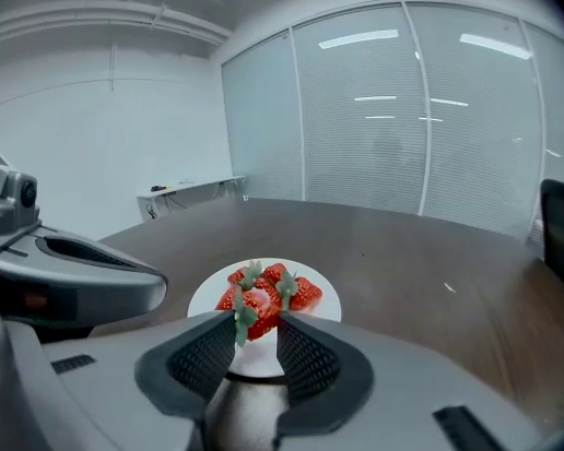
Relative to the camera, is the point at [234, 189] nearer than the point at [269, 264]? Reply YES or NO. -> NO.
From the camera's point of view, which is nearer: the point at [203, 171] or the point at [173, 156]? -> The point at [173, 156].
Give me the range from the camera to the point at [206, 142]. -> 1.89 m.
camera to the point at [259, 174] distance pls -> 1.96 m.
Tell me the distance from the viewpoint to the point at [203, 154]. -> 1.91 m.
